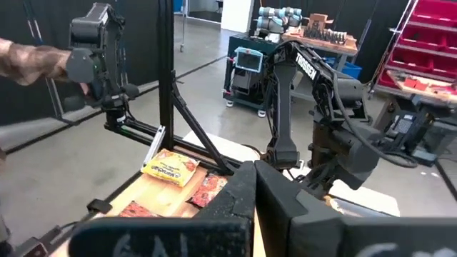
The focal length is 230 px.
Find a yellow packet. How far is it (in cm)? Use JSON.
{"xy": [170, 167], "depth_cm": 68.8}
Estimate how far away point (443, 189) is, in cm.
212.8
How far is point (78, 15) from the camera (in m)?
2.07
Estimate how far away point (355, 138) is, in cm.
36.4
